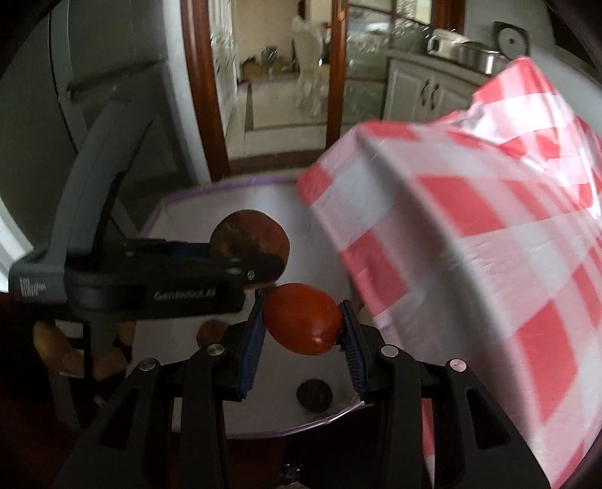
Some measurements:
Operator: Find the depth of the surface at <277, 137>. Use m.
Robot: 1.769
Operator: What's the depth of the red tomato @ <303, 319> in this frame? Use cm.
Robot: 10.0
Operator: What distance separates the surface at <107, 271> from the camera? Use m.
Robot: 0.067
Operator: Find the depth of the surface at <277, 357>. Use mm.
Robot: 286
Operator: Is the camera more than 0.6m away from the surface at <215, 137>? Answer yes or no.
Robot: Yes
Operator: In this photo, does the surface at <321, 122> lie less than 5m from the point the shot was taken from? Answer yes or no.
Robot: Yes
